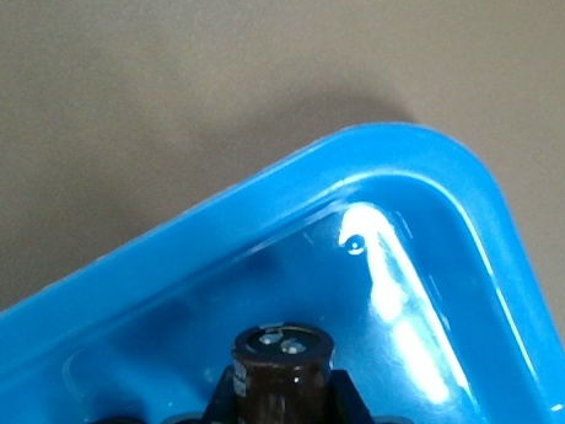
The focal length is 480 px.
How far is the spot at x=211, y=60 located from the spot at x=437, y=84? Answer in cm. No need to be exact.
They're about 7 cm apart.

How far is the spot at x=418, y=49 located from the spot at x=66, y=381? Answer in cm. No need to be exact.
They're about 15 cm apart.

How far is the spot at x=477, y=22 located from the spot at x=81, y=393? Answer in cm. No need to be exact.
They're about 17 cm apart.

